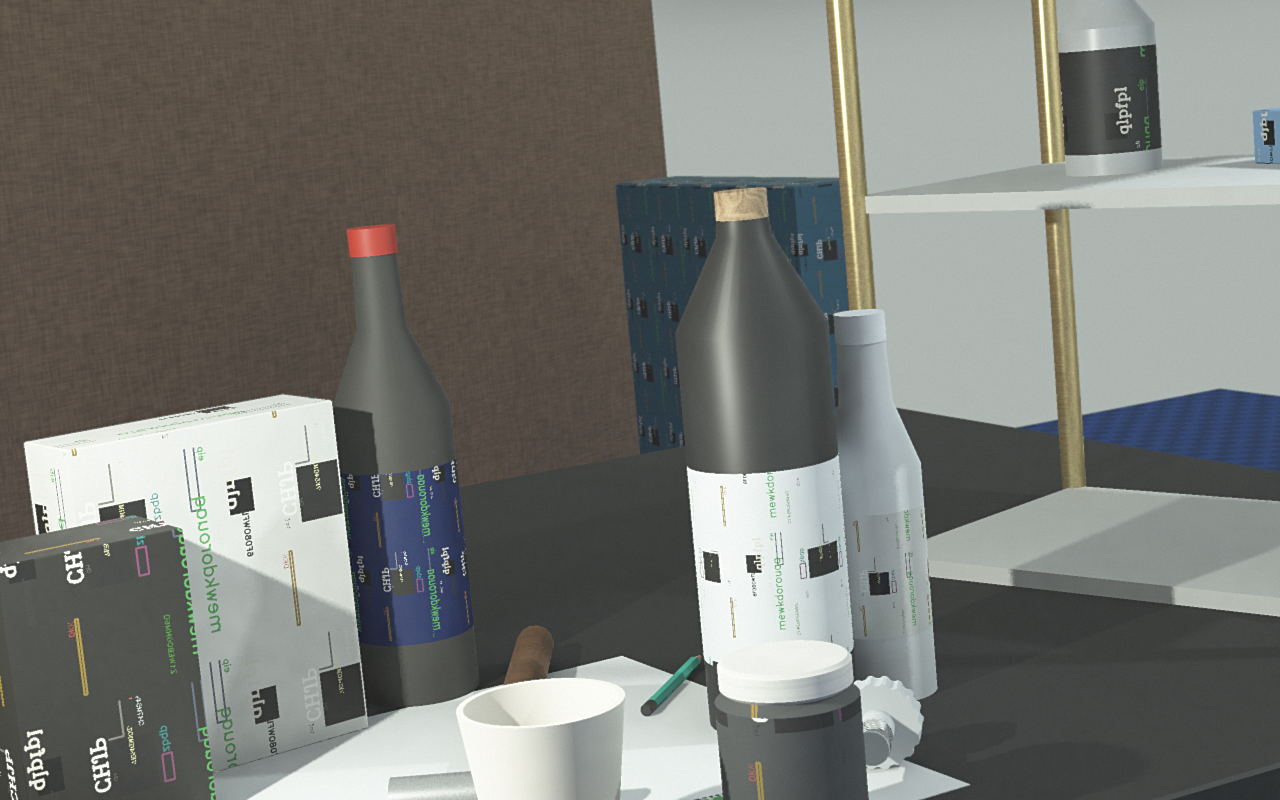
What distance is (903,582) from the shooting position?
4.385 ft

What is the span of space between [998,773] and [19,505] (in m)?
3.515

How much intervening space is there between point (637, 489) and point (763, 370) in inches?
32.56

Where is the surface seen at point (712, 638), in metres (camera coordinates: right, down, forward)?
(0.042, 0.138, 1.310)

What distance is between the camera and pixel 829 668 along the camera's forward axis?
1085 millimetres

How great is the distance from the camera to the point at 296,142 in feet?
16.756

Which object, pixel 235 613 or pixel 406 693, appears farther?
pixel 406 693

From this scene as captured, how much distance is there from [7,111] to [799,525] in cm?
344.2

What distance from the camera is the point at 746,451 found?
127.2cm

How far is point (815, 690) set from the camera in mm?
1081

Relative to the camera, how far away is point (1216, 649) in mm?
1397

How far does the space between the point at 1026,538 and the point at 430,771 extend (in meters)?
0.576

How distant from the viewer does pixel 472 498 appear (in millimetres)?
2112

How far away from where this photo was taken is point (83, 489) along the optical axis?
126.8cm

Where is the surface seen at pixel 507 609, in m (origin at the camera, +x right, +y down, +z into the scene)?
(-0.097, 0.154, 1.668)

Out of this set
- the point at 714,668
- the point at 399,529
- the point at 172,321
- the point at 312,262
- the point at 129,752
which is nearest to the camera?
the point at 129,752

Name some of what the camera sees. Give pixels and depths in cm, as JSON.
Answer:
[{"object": "bolt", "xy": [888, 721], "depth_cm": 121.0}, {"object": "pencil", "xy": [670, 686], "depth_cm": 140.2}]
